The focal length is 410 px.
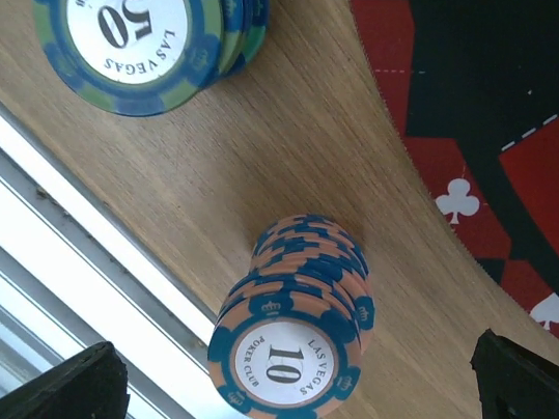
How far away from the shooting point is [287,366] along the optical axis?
0.102 metres

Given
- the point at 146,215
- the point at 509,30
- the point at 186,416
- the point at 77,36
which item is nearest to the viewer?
the point at 77,36

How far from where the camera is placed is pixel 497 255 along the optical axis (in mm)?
142

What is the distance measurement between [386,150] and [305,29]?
47 mm

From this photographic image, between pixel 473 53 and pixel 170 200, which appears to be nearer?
pixel 473 53

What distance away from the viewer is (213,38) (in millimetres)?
88

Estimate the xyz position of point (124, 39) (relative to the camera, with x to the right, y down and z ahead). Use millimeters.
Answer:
(-33, -36, 89)

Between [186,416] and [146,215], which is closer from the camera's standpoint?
[146,215]

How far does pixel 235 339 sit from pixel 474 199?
0.307 feet

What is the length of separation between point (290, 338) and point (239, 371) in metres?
0.017

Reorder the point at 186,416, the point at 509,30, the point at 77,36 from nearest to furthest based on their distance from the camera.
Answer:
1. the point at 77,36
2. the point at 509,30
3. the point at 186,416

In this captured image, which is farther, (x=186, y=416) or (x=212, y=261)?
(x=186, y=416)

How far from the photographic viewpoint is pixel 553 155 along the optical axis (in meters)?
0.131

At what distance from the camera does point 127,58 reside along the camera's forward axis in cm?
9.0

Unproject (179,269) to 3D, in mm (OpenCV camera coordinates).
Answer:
(-37, 22, 153)

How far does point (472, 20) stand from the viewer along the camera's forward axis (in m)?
0.122

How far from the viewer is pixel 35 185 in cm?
14.7

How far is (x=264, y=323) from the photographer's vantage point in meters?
0.099

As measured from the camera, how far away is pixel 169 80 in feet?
0.298

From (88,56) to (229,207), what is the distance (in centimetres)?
6.8

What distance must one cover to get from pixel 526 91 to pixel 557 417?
10.1 cm

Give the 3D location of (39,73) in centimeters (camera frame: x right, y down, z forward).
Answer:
(-7.8, -4.4, 13.6)

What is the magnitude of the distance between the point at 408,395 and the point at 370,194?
0.290 ft
